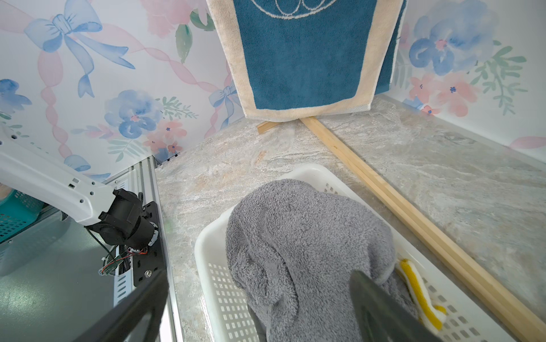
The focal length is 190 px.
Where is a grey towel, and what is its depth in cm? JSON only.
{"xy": [295, 237], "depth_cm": 21.4}
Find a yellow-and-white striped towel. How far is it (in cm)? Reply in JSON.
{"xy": [419, 292], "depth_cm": 20.8}
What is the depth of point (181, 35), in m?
0.522
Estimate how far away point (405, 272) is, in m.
0.221
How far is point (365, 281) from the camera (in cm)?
8.7
